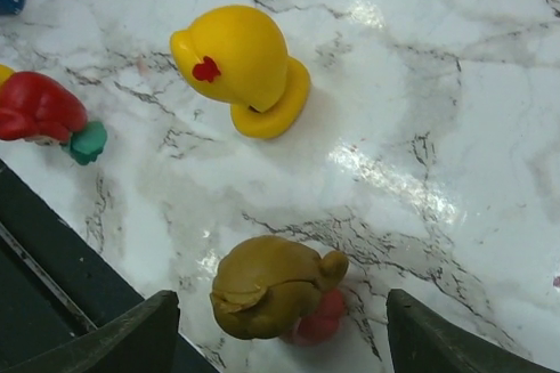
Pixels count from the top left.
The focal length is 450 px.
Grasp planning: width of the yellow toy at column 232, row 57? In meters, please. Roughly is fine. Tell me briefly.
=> The estimated width of the yellow toy at column 232, row 57 is 0.03 m.
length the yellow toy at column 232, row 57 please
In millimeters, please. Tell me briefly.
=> The longest side of the yellow toy at column 232, row 57 is approximately 53 mm.
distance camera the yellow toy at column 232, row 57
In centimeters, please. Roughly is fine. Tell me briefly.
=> From the lens, the yellow toy at column 232, row 57 is about 15 cm away.
